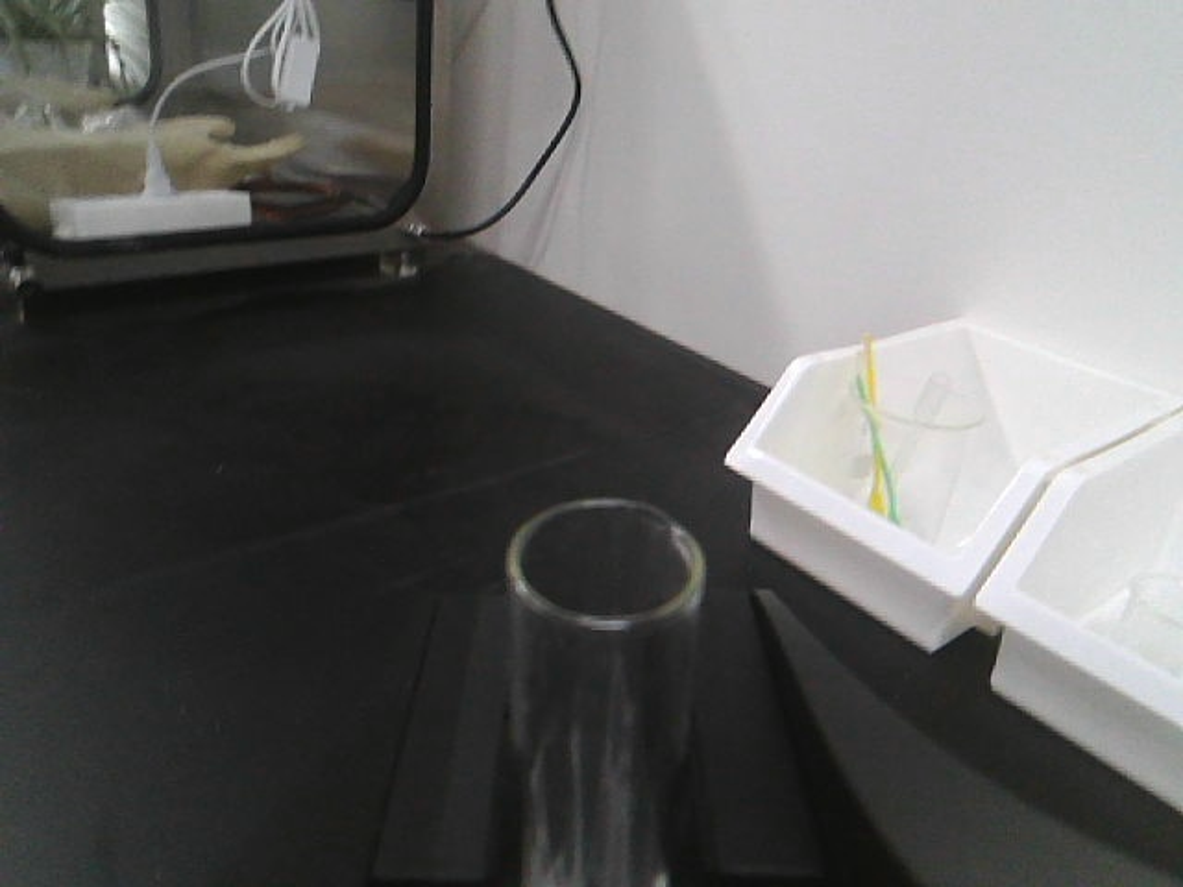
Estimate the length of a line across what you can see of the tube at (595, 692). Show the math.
True size ~ 1.8 cm
Endpoints: (511, 692), (692, 692)
Apparent size = 692 - 511 = 181 px
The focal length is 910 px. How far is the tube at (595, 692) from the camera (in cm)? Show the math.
Depth = focal length * true size / apparent size = 910 * 1.8 / 181 = 9.0 cm
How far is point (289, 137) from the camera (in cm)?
88.1
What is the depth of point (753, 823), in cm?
8.0
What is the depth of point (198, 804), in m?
0.372
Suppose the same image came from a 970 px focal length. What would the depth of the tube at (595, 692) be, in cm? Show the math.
Depth = focal length * true size / apparent size = 970 * 1.8 / 181 = 9.6 cm
